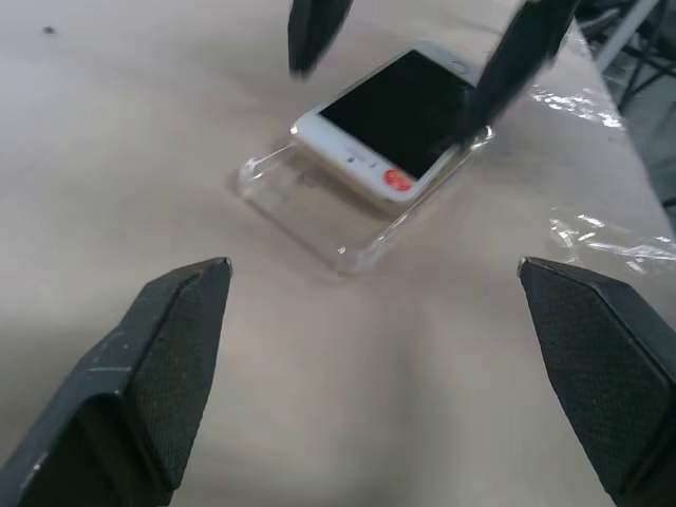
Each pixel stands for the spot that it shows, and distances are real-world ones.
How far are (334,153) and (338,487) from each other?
11.5 centimetres

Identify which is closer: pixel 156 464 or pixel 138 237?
pixel 156 464

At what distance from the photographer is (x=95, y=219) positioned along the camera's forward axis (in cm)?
13.4

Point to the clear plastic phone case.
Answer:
(336, 226)

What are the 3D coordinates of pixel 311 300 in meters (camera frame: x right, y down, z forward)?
(-0.009, 0.014, 0.132)

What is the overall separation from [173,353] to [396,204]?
0.11 metres

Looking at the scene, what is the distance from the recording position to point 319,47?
0.16 m

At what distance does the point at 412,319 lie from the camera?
135mm

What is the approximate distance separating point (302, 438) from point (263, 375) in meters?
0.02

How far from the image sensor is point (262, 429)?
10.1cm

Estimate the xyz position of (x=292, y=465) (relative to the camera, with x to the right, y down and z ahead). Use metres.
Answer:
(-0.011, 0.050, 0.097)

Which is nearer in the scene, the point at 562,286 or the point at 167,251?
the point at 562,286

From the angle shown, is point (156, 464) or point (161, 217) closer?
point (156, 464)

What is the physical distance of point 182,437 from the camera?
70 mm

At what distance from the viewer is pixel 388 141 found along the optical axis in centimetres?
17.1

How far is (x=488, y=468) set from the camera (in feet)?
0.34

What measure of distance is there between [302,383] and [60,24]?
0.20 metres

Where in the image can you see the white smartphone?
(407,104)

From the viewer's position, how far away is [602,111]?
26.7 centimetres
